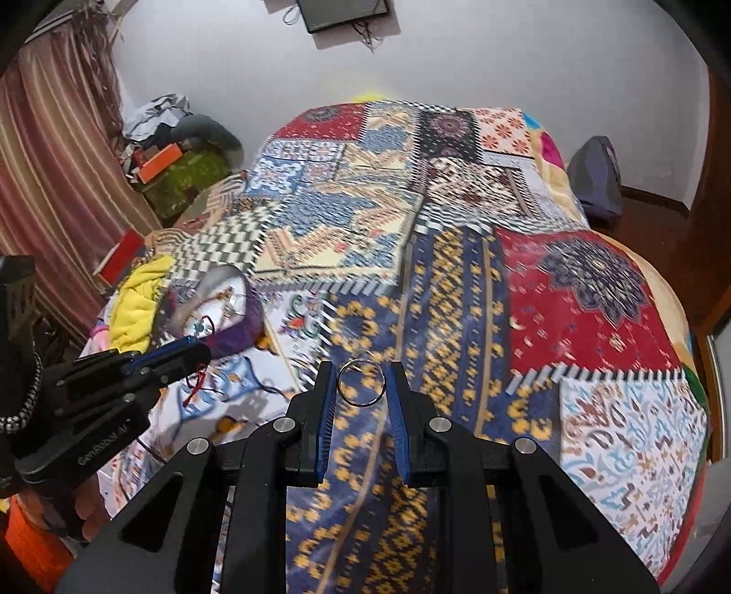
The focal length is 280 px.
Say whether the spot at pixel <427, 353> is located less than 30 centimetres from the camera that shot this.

yes

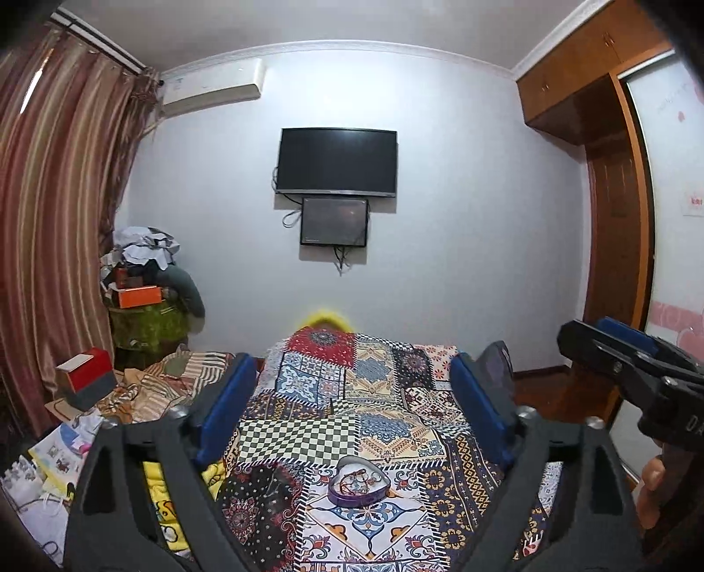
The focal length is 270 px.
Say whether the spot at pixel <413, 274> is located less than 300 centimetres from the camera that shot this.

yes

